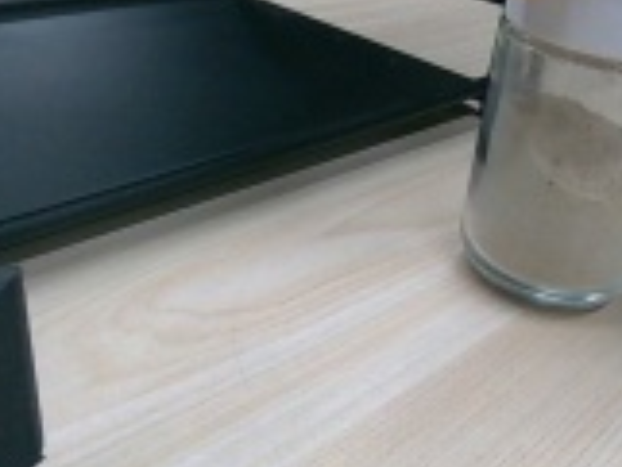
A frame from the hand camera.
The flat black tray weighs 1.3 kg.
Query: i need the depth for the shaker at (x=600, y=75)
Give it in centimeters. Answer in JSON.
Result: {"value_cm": 21.7}
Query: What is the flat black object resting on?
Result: The pale tabletop.
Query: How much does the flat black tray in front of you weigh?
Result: The flat black tray weighs 1.3 kg.
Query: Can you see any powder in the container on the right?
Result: Yes, there is greyish-brown powder in it.
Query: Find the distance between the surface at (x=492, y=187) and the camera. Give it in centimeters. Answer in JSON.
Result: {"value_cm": 25.2}
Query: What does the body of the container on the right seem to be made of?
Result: It seems to be made of clear glass.
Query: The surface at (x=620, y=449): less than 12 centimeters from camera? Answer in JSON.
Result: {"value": false}
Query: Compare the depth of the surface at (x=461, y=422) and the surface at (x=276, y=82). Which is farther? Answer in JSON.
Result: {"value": "surface at (x=276, y=82)"}
